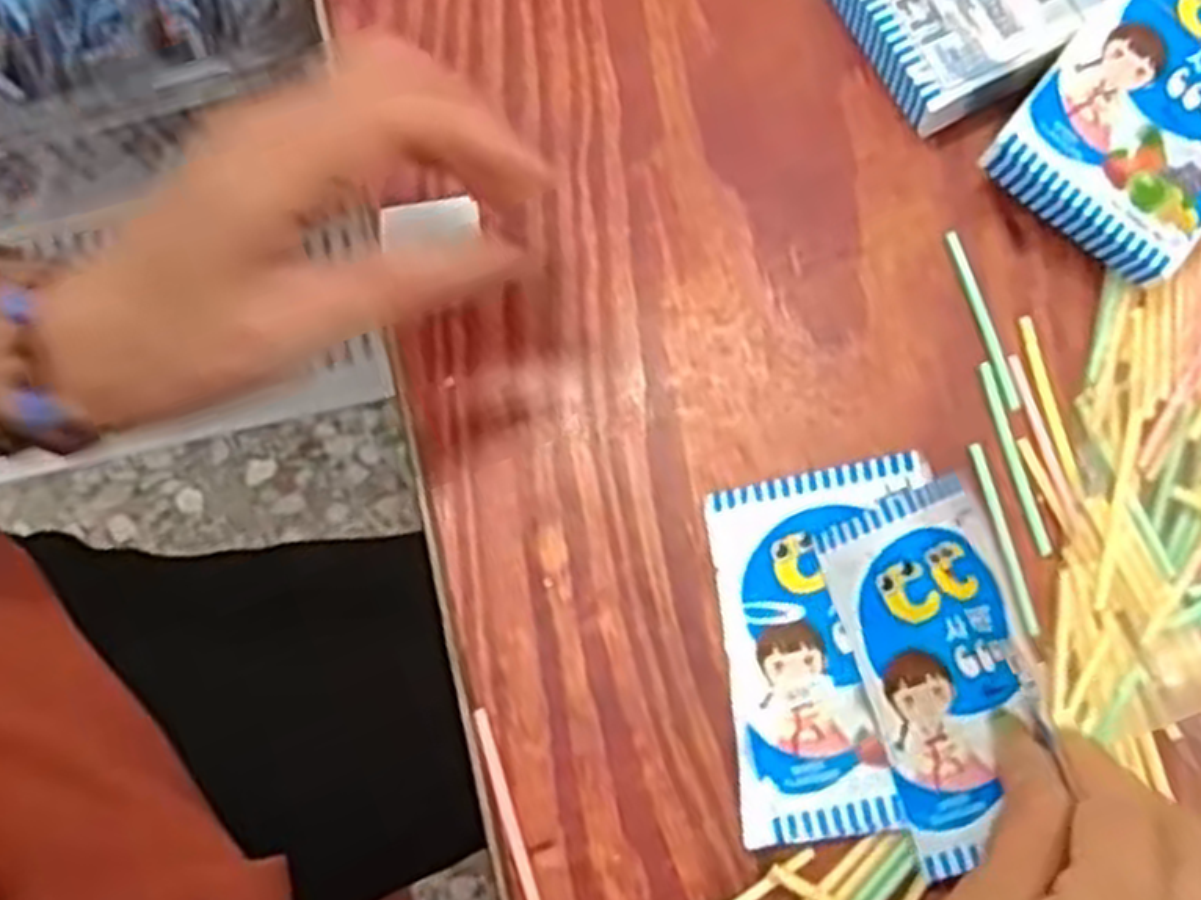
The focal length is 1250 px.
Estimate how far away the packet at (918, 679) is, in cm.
35.6
